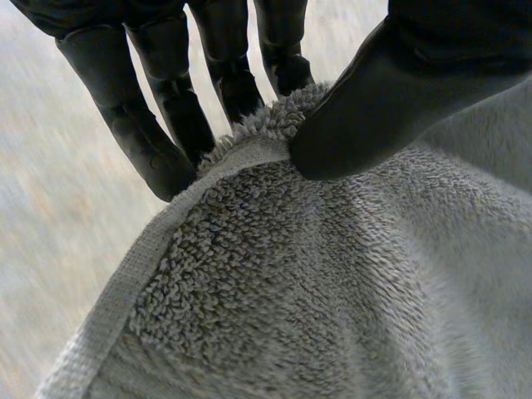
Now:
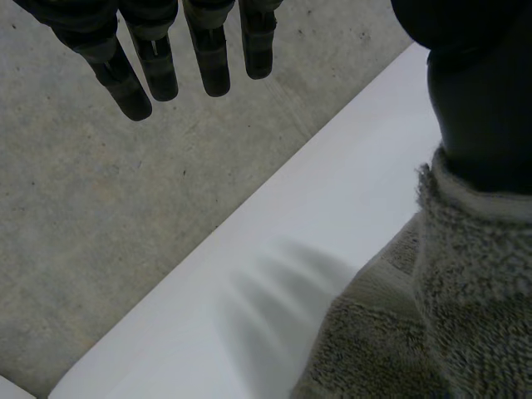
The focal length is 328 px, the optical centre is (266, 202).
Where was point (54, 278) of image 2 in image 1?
out of view
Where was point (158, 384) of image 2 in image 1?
out of view
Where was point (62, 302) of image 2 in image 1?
out of view
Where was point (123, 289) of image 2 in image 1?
out of view
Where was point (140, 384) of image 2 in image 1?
out of view
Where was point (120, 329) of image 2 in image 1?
out of view
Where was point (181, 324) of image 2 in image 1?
out of view
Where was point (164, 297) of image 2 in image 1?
out of view
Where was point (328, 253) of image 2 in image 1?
out of view
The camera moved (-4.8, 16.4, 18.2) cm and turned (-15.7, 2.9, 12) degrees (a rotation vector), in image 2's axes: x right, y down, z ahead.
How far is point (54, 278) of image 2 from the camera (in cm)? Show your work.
Same point in image 1: out of view, so can't triangulate
Depth by eye ≈ 44.8 cm
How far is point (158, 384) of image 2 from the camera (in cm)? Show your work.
Same point in image 1: out of view, so can't triangulate
Depth by eye ≈ 29.2 cm
